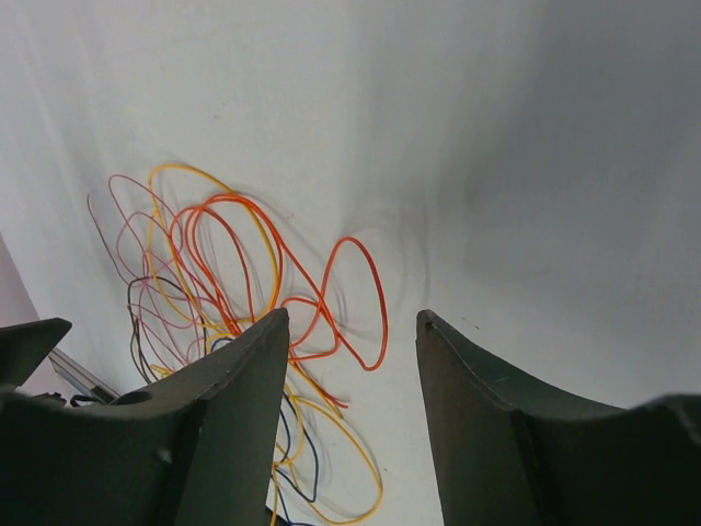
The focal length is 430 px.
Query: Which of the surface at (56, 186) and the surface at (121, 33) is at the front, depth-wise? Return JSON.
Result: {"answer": "surface at (121, 33)"}
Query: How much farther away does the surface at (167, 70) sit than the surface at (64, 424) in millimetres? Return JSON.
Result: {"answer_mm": 195}
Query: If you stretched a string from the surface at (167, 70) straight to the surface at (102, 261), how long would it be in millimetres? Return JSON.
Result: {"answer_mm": 247}
